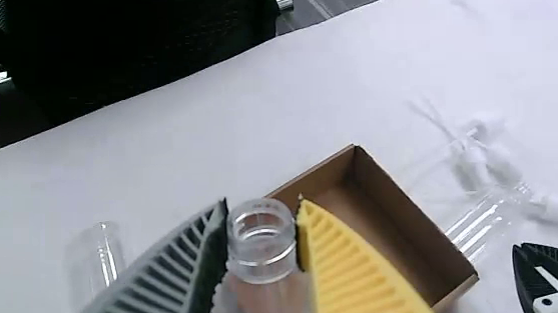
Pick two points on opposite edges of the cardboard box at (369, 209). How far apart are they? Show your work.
True size ≈ 15.2 cm
Endpoints: (311, 169), (475, 282)
Size in the image = √((475 − 311)² + (282 − 169)²) = 199 px
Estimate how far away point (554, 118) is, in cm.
49.0
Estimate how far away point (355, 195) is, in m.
0.441
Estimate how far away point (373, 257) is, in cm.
10.5
